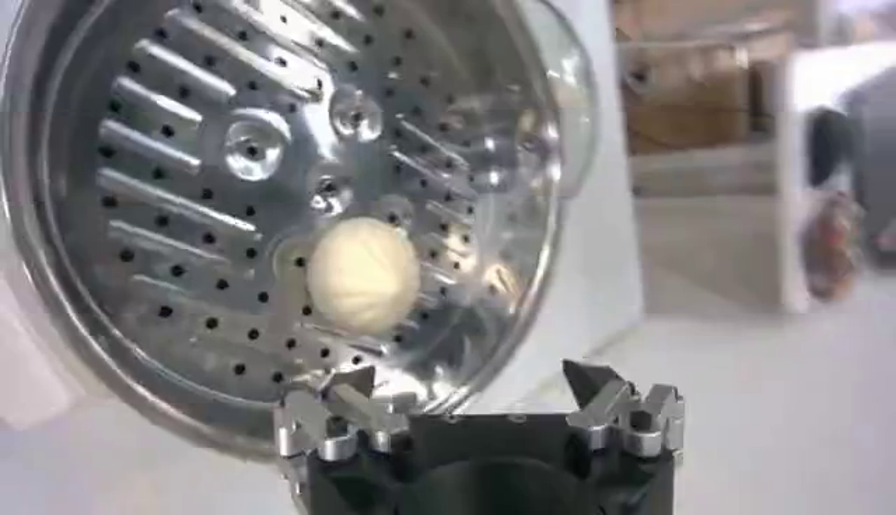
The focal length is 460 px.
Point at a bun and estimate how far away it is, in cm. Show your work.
Position in the image: (361, 274)
Edge pixels: (313, 250), (416, 301)
Size in pixels = sqrt((416 - 313)^2 + (301 - 250)^2) = 115 px
Physical size ≈ 7.1 cm
Depth = focal length * physical size / size in pixels = 460 * 7.1 / 115 = 28.4 cm
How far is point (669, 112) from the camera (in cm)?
163.2
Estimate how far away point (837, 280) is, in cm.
63.4
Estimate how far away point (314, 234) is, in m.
0.30
